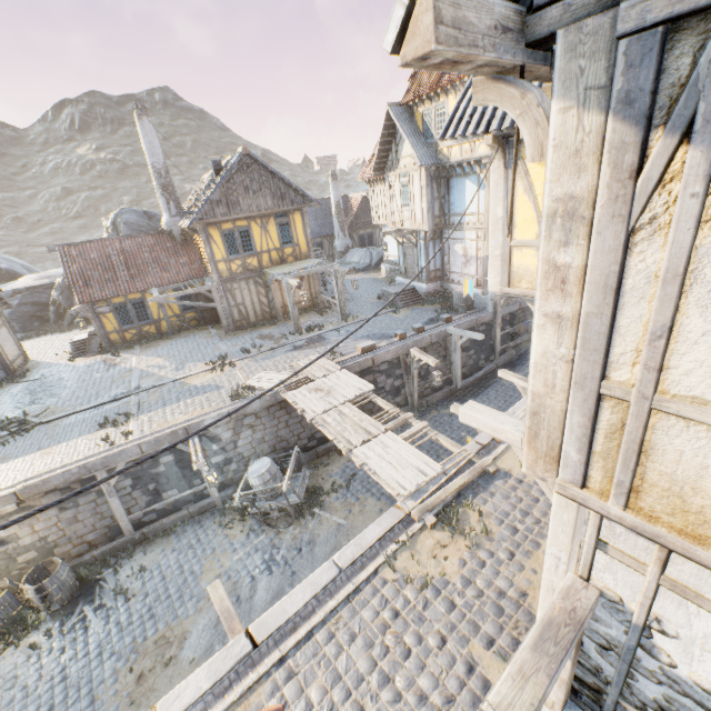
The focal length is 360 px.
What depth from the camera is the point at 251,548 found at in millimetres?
11180

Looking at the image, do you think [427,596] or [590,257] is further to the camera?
[427,596]

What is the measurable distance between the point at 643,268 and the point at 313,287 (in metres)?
20.8

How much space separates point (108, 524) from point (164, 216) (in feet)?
56.3

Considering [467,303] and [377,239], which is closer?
[467,303]

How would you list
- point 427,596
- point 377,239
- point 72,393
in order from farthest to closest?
point 377,239
point 72,393
point 427,596

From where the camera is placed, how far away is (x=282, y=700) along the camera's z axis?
5.07 metres

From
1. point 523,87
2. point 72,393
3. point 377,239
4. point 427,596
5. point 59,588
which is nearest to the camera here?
point 523,87

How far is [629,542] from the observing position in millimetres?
2793

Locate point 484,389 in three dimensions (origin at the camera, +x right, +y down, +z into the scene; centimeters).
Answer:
(632, 165, 1736)

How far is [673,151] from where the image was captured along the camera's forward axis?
167 centimetres

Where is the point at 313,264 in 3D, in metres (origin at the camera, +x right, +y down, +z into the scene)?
(-2.22, -4.83, 18.97)

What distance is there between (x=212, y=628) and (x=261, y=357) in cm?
1014

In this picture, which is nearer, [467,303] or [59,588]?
[59,588]

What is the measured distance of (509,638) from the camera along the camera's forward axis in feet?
17.6

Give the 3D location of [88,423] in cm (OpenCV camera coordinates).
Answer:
(-983, 251, 1309)

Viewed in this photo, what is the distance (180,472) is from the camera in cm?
1230

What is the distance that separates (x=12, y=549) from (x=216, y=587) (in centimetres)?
816

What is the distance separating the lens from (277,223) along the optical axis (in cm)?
1973

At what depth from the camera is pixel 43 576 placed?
1031 cm

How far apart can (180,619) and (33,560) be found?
526 centimetres

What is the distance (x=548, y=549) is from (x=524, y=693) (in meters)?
1.98

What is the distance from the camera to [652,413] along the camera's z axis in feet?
7.09
